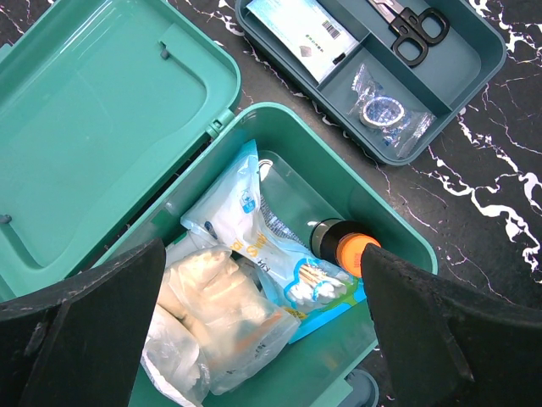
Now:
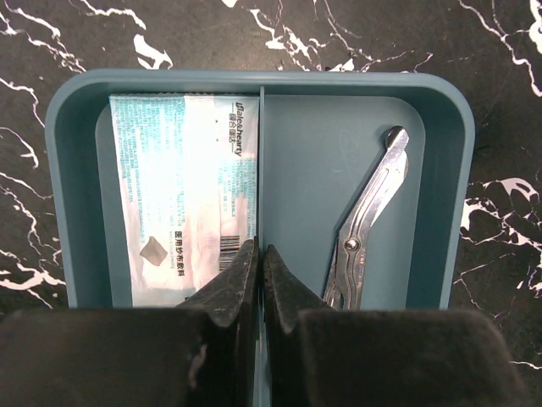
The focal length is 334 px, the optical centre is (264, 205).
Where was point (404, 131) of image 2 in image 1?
out of view
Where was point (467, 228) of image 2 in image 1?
[512, 51]
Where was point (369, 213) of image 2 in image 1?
out of view
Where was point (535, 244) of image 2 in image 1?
out of view
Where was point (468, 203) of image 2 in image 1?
[514, 34]
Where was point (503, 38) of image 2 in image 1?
out of view
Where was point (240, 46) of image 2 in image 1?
out of view
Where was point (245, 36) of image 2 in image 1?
out of view
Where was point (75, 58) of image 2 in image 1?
out of view
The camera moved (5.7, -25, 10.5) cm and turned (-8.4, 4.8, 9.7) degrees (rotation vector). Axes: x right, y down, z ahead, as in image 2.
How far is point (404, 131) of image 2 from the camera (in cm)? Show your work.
Same point in image 1: out of view, so can't triangulate
Depth ≈ 14.3 cm
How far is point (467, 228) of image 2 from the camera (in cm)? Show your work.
Same point in image 1: (512, 51)
Lens distortion: small
Corrected for the turn = (512, 51) rotated by (8.4, -4.8, -9.7) degrees = (457, -42)
Disparity in y = -42 − 228 = -270 px
Pixels from centre = -42 − 205 = -247 px
Depth = (focal length × move down − pixels from centre × move ahead) / disparity = (334 × (-25) − (-247) × 10.5) / (-270) = (-8350 − (-2593.5)) / (-270) = -5756.5 / (-270) = 21.3 cm
